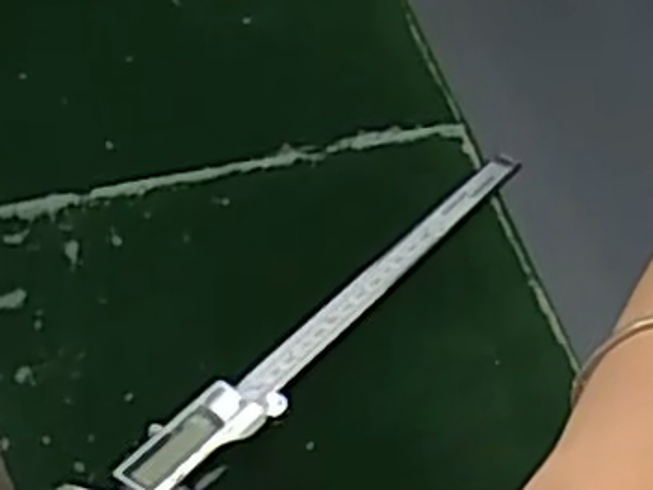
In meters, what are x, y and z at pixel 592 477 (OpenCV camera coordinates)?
(0.062, 0.055, 0.274)

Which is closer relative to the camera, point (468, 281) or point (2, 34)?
point (468, 281)

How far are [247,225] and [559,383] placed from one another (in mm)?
190

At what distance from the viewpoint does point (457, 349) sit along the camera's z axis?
20.47 inches

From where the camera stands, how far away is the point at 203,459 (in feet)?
1.537

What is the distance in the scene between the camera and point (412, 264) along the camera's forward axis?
0.559 m

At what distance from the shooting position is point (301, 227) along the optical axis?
60.7cm

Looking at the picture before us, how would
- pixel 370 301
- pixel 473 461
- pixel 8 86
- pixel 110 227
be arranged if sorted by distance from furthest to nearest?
pixel 8 86
pixel 110 227
pixel 370 301
pixel 473 461

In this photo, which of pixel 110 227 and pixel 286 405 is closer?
pixel 286 405

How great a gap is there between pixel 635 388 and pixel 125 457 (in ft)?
0.776

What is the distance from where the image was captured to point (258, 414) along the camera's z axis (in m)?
0.487

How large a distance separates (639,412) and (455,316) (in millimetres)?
242

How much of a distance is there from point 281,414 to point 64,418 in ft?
0.312

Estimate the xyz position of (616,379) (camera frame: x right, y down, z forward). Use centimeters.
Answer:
(7.7, 3.6, 30.8)

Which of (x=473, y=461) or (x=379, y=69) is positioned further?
(x=379, y=69)

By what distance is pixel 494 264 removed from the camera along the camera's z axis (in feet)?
1.824

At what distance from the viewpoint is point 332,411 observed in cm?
49.4

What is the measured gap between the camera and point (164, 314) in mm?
560

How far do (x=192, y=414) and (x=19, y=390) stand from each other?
0.089 meters

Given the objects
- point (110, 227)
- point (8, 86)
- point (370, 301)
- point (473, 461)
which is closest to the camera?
point (473, 461)

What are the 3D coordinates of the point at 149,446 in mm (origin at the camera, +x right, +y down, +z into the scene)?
(-70, 80, 475)

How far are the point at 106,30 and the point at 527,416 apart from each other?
1.364 ft

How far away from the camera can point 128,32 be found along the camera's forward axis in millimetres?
766
